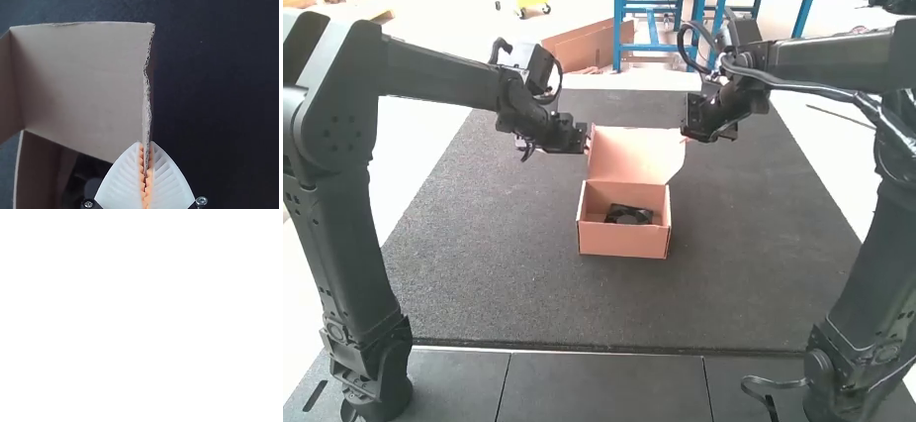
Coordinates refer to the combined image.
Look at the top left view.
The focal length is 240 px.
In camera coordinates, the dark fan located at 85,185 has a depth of 0.288 m.
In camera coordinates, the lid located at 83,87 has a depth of 0.196 m.
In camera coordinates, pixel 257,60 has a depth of 0.274 m.
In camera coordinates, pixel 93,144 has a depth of 0.215 m.
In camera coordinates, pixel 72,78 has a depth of 0.197 m.
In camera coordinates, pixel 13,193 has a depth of 0.374 m.
